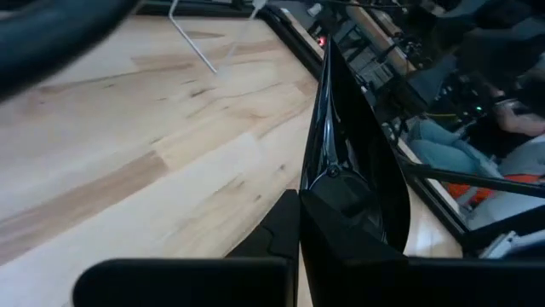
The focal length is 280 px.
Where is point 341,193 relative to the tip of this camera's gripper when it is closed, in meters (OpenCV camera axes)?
(0.020, -0.003, 0.014)

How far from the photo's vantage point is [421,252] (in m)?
0.529

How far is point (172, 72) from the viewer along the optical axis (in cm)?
38.4

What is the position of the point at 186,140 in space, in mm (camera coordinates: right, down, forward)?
(-106, -20, 335)

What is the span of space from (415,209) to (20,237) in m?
0.654

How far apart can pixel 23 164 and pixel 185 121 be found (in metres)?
0.164

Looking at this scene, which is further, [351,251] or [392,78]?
[392,78]

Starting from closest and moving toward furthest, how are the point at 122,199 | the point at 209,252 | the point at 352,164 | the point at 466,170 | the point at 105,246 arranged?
1. the point at 352,164
2. the point at 105,246
3. the point at 122,199
4. the point at 209,252
5. the point at 466,170

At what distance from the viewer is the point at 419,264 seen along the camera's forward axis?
3.5 cm

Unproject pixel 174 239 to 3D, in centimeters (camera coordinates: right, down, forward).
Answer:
(-9.6, 7.9, 26.3)

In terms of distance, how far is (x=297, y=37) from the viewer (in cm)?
70.9

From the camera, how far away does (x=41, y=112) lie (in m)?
0.253

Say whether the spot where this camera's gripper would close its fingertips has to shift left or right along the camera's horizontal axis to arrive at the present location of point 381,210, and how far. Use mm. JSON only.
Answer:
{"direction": "right", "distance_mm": 40}

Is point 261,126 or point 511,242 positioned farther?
point 511,242

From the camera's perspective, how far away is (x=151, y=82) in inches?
13.86

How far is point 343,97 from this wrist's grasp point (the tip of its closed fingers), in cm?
5.1

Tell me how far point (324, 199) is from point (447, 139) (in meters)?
2.391

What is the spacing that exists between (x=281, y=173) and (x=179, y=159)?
0.152m

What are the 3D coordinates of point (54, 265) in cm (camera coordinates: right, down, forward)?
(-16.3, 8.1, 20.2)

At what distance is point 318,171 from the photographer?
0.120 metres

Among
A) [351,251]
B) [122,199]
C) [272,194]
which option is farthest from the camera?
[272,194]

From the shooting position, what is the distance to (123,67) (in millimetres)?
338

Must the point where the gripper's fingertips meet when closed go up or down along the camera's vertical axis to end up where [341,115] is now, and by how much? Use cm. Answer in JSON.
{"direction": "up", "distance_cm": 3.7}

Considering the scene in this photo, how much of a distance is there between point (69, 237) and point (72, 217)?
1.7 cm

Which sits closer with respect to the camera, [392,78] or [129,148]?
[129,148]

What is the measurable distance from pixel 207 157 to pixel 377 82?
47.9cm

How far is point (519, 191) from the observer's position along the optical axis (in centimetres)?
55.3
